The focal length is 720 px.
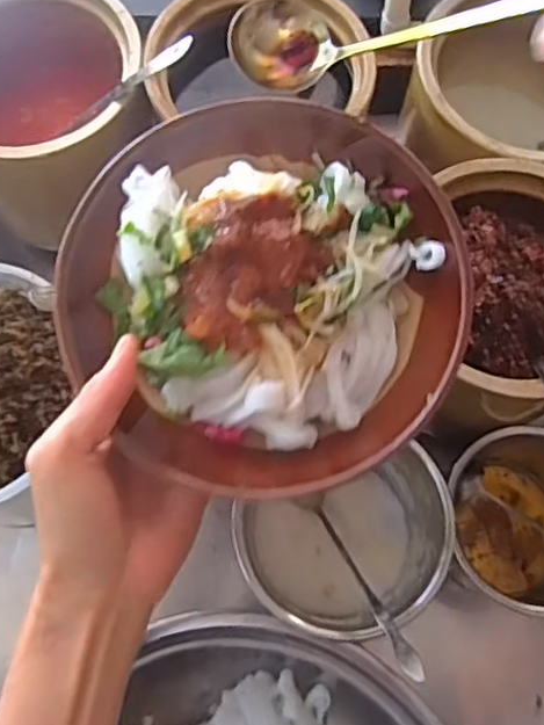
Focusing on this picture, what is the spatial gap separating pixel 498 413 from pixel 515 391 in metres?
0.073

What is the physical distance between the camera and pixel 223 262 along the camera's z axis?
30.6 centimetres

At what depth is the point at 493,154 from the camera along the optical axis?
1.547 feet

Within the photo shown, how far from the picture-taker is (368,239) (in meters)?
0.324

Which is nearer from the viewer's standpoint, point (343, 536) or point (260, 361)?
point (260, 361)

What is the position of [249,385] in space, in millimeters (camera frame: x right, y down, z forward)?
(-9, 9, 317)

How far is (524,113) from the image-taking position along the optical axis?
1.758 feet

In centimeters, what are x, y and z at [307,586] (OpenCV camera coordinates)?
(2.6, 15.5, 52.5)

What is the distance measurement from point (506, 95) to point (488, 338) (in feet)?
0.693

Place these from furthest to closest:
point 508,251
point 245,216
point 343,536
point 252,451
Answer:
1. point 343,536
2. point 508,251
3. point 252,451
4. point 245,216

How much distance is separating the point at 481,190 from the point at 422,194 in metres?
0.170

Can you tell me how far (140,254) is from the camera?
329mm

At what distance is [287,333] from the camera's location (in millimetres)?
312

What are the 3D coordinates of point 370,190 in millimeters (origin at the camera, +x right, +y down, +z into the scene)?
(48, -84, 343)

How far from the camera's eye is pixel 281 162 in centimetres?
36.0

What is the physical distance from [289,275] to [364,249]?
39 millimetres

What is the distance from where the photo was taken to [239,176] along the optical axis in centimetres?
33.4

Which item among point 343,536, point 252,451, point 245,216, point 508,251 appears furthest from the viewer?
point 343,536

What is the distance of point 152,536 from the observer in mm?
328

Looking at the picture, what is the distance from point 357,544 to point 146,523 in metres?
0.258

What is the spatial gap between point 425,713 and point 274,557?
13.9 centimetres

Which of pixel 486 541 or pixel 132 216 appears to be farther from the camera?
pixel 486 541

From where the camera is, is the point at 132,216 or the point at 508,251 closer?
the point at 132,216
